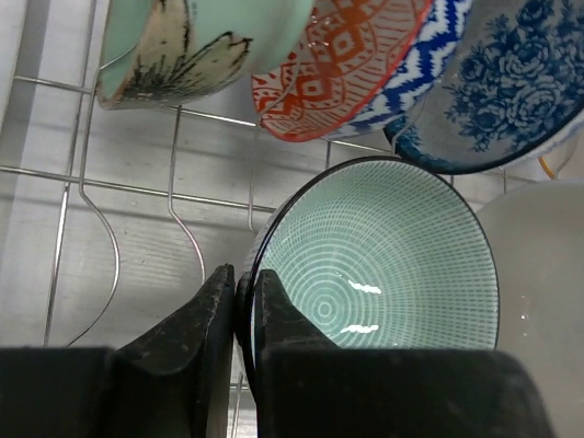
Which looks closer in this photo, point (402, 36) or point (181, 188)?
point (402, 36)

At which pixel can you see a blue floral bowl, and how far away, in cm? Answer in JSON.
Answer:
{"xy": [524, 73], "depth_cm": 23.1}

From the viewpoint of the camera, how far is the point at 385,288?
0.591ft

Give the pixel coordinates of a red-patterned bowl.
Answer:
[350,41]

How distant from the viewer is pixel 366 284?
7.05 inches

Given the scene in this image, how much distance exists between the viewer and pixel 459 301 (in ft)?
0.57

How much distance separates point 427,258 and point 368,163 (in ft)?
0.17

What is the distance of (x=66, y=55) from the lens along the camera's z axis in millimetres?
226

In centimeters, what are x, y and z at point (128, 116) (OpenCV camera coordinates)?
(-9.1, -5.7, 23.4)

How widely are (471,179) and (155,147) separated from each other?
216 millimetres

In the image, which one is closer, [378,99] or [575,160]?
[378,99]

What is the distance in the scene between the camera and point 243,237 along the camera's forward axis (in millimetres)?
248

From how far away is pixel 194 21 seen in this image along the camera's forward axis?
0.12 m

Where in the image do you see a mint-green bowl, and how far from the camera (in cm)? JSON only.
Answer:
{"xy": [381, 260], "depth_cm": 17.9}

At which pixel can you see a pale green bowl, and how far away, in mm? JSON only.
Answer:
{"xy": [206, 30], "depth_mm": 128}

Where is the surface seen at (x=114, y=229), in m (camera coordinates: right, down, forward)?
(-0.095, 0.006, 0.223)

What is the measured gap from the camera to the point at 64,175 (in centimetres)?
21.7

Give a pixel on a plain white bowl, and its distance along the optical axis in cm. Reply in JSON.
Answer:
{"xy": [557, 314], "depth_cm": 20.7}

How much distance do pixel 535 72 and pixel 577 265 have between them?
0.324ft

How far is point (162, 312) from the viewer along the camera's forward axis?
0.23m

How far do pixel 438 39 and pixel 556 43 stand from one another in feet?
0.34

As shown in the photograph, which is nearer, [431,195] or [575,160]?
[431,195]
